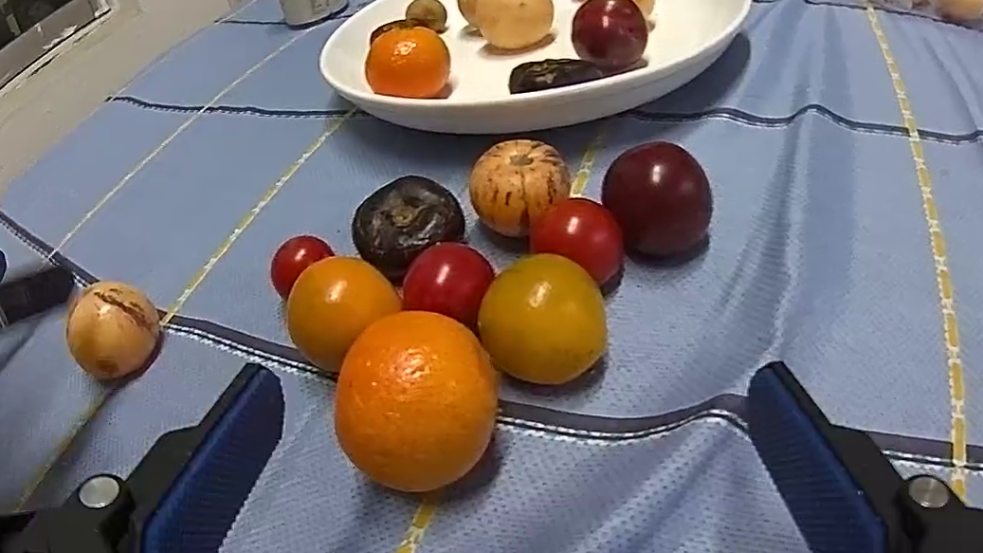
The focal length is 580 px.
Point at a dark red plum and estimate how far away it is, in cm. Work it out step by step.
Position in the image: (658, 197)
Endpoints: (618, 225), (708, 180)
Span in pixels = √((708 - 618)² + (225 - 180)²) = 101 px
Physical span ≈ 3.5 cm
Distance from the camera = focal length · physical span / span in pixels = 580 · 3.5 / 101 = 20.1 cm
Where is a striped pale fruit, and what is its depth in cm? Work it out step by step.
Position in the image: (520, 186)
Endpoints: (480, 219), (553, 147)
Span in pixels = √((553 - 480)² + (219 - 147)²) = 103 px
Physical span ≈ 3.9 cm
Distance from the camera = focal length · physical span / span in pixels = 580 · 3.9 / 103 = 22.0 cm
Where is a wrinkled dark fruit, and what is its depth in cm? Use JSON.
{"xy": [409, 226], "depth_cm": 21.2}
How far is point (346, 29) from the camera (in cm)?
36.5
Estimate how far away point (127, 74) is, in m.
1.21
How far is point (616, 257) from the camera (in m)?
0.19
